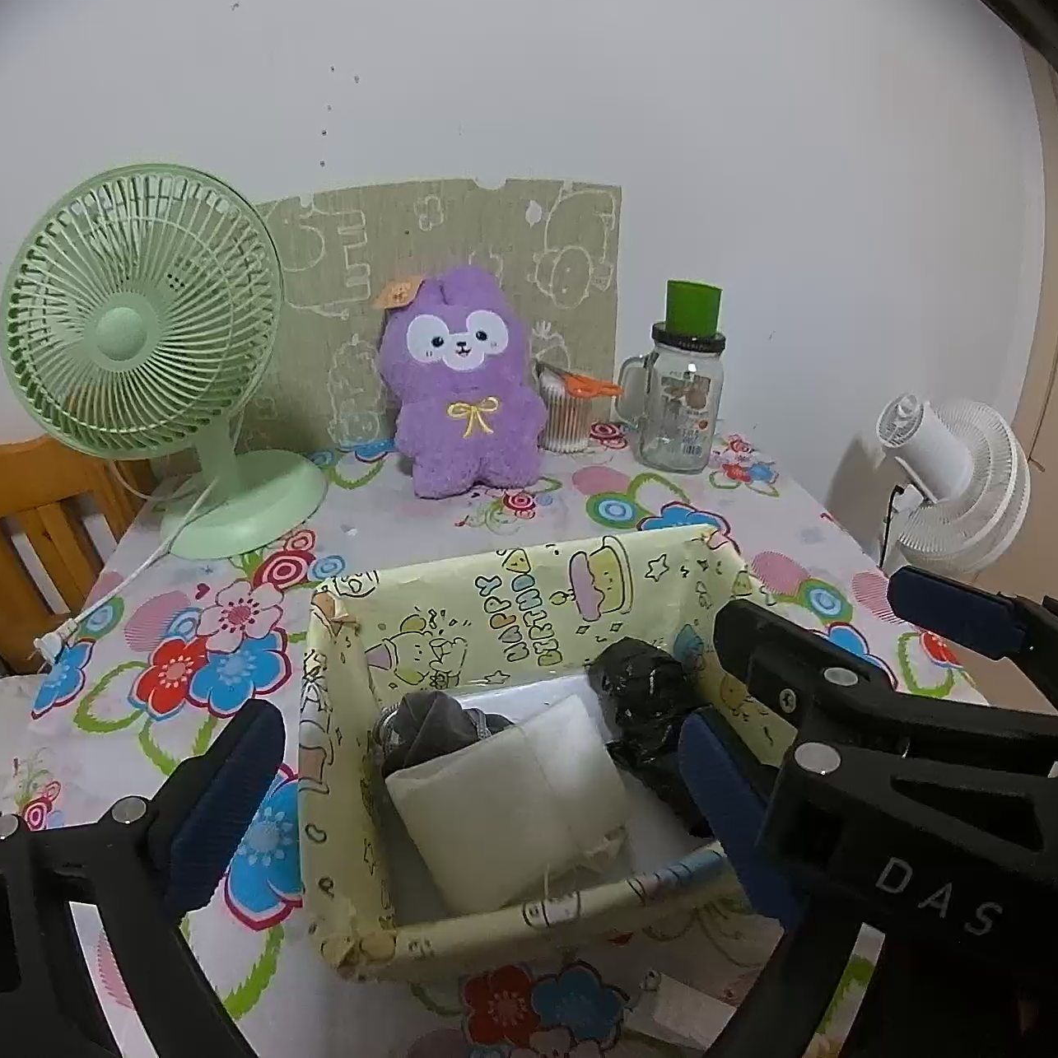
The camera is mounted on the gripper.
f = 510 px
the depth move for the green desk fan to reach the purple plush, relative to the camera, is farther
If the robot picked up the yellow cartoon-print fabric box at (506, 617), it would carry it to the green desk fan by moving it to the left in the frame.
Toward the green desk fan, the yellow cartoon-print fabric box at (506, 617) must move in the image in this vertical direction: up.
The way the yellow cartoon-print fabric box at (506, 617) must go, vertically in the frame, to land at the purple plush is up.
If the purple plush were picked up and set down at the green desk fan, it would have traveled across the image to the left.
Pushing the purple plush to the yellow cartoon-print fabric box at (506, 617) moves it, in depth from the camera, closer
